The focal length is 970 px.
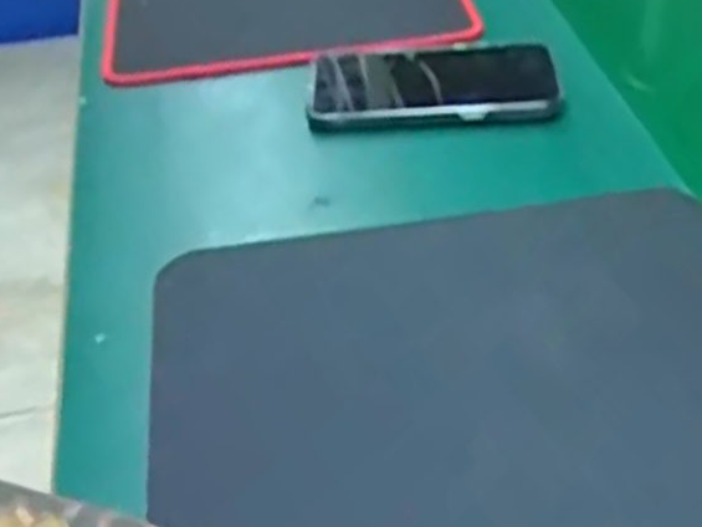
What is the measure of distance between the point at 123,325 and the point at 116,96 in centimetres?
28.1

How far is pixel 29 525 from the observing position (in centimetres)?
27.0

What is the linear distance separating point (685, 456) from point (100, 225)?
0.350 metres

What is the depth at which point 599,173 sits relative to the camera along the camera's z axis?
63.5 centimetres

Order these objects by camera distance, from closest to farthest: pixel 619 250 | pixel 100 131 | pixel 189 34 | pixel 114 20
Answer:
pixel 619 250, pixel 100 131, pixel 114 20, pixel 189 34

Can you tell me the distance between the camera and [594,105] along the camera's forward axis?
0.648m

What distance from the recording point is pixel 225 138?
2.133 feet

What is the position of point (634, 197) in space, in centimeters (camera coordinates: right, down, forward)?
(16.9, -4.0, 57.2)

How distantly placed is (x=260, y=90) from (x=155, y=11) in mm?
255

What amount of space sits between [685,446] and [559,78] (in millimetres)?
319

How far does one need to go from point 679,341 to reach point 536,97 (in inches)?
9.44

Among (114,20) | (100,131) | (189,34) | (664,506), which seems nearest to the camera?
(664,506)

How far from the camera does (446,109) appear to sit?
24.99 inches

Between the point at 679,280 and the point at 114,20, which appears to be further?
the point at 114,20

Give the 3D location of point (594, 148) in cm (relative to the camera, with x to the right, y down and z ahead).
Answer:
(16.2, -7.6, 63.9)

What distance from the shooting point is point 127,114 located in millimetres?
696

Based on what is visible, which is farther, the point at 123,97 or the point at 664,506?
the point at 123,97

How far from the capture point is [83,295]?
1.691ft

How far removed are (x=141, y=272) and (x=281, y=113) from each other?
18.6 cm

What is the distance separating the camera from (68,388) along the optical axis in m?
0.493

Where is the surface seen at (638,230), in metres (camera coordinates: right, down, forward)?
(0.162, -0.019, 0.541)

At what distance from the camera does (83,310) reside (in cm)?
51.2

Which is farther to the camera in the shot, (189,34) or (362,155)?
(189,34)
